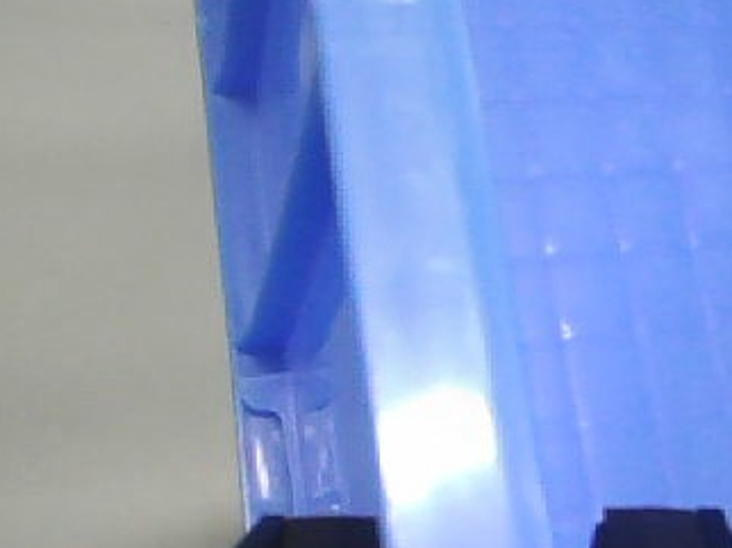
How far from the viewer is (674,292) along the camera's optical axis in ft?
0.957

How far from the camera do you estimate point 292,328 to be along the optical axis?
0.284m

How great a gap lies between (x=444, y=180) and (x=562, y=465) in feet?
0.738

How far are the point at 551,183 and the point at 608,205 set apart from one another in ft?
0.055

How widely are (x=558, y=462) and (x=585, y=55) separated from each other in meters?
0.114

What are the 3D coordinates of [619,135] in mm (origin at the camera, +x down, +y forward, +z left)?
(-38, 304, -70)

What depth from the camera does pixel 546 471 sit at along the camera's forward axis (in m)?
0.337

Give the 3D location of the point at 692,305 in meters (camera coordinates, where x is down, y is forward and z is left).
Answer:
(0.009, 0.291, -0.087)

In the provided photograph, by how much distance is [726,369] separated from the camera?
0.940ft

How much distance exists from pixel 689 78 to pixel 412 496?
0.240 m

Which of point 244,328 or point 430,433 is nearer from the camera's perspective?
point 430,433

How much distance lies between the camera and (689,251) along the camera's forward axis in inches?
11.69

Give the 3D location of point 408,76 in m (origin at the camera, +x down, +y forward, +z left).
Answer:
(-0.017, 0.099, -0.004)

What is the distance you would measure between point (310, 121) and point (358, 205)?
0.154 ft

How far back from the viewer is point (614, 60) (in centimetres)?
31.1

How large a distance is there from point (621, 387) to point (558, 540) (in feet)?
0.266

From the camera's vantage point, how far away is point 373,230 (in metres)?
0.092

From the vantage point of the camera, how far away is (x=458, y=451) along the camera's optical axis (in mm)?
107

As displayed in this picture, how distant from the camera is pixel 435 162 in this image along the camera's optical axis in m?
0.095

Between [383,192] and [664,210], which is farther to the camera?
[664,210]
